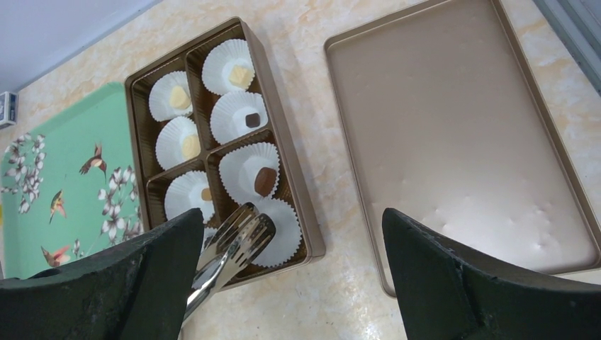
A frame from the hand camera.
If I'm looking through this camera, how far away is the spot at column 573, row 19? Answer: about 32.1 cm
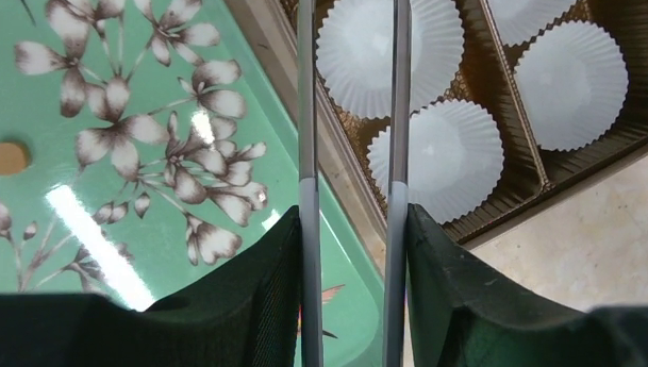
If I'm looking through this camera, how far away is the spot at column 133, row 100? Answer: about 25.8 cm
